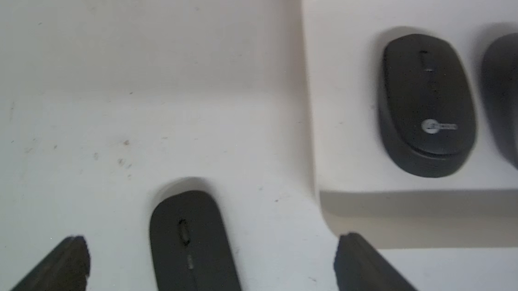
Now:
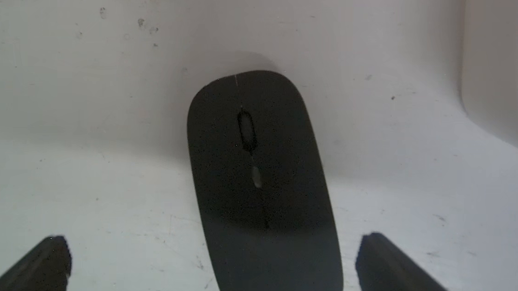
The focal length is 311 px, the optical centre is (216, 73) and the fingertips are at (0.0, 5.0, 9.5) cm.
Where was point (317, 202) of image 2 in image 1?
[229, 276]
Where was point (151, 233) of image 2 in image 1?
out of view
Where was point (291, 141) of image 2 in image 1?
[211, 236]
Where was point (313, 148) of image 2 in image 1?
[225, 239]
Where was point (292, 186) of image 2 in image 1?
[213, 266]
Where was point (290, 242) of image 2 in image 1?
out of view
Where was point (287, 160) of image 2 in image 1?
[209, 249]
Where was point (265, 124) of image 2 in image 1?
[195, 226]
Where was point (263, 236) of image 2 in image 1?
out of view
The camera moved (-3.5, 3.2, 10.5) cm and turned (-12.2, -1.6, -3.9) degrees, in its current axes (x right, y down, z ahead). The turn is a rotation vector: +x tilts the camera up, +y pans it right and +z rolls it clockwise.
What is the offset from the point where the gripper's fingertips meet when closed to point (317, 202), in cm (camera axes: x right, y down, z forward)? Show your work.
Same point in image 1: (229, 276)
Lens distortion: small
With the camera's turn undone = (229, 276) rotated by (12.2, 1.6, 3.9) degrees = (226, 193)
Shift in x = 226 - 317 = -91 px
Pixels from centre = 226 - 216 = 10 px
Depth = (focal length * move right - pixels from centre * move ahead) / shift = (311 * (-3.5) - 10 * 10.5) / (-91) = (-1088.5 - 105) / (-91) = -1193.5 / (-91) = 13.1 cm
Right of the camera ≈ 4.3 cm
Down from the camera ≈ 5.1 cm
Offset = (right, down, depth) - fingertips = (4.3, 5.1, 13.1) - (0.0, 5.0, 9.5) = (4.3, 0.1, 3.6) cm
Is that point where the fingertips would close? no
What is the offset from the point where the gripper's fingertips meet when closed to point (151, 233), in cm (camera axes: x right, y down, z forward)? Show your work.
Same point in image 1: out of view, so can't triangulate
Depth ≈ 16.2 cm
Right of the camera ≈ -3.3 cm
Down from the camera ≈ 7.8 cm
Offset = (right, down, depth) - fingertips = (-3.3, 7.8, 16.2) - (0.0, 5.0, 9.5) = (-3.3, 2.8, 6.7) cm
Is that point where the fingertips would close? no
